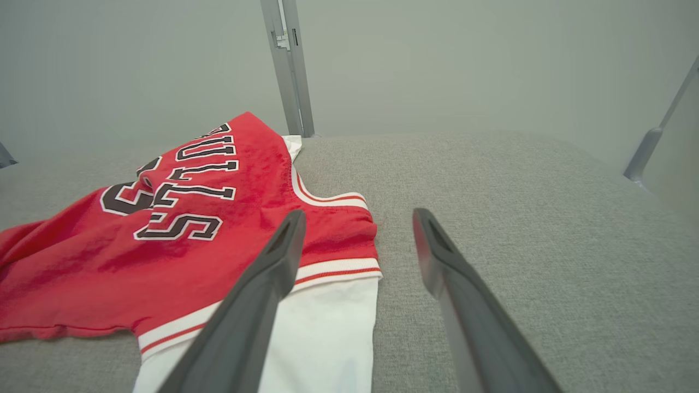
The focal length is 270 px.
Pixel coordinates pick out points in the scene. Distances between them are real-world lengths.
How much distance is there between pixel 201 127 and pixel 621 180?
882mm

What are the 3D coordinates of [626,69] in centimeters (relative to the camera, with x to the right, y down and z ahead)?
(69.8, -31.7, 62.8)

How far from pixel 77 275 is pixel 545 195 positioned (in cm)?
43.6

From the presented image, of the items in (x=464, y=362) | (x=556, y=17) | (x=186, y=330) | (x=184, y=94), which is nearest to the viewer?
(x=464, y=362)

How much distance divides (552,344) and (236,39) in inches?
29.92

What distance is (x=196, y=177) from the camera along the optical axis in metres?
0.247

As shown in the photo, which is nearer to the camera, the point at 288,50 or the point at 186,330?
the point at 186,330

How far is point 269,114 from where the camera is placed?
729 millimetres

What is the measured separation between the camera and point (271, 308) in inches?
2.85

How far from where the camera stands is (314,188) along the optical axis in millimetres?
300

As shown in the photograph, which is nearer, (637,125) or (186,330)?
(186,330)

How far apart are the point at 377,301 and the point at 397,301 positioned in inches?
0.53

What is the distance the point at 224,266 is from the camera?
201mm

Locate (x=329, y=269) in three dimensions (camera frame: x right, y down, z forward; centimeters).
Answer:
(-1.4, 5.4, 19.4)

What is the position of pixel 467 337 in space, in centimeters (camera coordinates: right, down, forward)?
(2.8, 3.3, 6.2)

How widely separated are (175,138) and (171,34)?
0.917 ft

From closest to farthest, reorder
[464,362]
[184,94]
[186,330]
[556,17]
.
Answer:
[464,362], [186,330], [556,17], [184,94]

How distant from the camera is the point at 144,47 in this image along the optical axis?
0.632 meters

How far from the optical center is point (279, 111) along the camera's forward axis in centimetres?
72.3

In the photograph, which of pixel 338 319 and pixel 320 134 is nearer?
pixel 338 319

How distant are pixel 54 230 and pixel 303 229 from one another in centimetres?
27.9

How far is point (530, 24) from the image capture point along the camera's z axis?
1.932 feet

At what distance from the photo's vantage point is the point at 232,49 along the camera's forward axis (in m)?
0.636
